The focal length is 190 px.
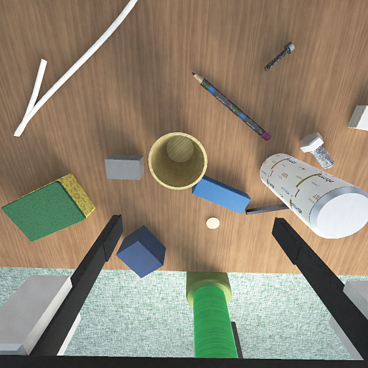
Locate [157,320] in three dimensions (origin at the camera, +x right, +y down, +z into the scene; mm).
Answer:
(-243, 1247, 1719)

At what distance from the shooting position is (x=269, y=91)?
24.8cm

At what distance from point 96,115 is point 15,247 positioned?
0.993ft

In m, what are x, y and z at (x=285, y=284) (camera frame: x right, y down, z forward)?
(0.823, 0.813, 1.524)

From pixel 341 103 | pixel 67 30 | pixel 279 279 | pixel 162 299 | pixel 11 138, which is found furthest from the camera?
pixel 162 299

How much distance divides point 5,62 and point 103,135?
14.5cm

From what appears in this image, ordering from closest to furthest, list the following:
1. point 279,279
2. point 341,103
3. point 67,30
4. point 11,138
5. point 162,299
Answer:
point 67,30 → point 341,103 → point 11,138 → point 279,279 → point 162,299

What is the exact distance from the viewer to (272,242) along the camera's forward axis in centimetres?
33.9

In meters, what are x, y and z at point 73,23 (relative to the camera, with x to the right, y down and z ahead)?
(-0.131, -0.192, 0.224)

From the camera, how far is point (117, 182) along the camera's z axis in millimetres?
300

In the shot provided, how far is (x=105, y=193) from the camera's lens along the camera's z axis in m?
0.308

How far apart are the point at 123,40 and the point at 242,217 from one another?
0.304 metres

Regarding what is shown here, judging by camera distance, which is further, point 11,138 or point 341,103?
point 11,138

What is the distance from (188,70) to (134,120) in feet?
0.321

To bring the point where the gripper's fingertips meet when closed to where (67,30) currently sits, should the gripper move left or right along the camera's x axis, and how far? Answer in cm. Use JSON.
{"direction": "left", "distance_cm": 14.9}

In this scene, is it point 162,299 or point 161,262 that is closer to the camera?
point 161,262

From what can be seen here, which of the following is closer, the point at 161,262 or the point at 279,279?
the point at 161,262

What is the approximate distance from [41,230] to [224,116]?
325 millimetres

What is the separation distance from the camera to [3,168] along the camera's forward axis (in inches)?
11.59

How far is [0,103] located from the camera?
25.9cm

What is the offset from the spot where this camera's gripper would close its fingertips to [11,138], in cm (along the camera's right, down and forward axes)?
(-26.3, -9.3, 15.4)

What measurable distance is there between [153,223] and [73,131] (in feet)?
0.618

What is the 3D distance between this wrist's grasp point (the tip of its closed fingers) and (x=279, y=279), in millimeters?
1742

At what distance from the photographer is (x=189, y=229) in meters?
0.331

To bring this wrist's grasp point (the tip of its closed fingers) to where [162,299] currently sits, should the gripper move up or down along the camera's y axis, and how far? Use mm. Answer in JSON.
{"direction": "down", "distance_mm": 964}

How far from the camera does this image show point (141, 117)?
263 mm

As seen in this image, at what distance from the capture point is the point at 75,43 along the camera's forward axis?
0.761 ft
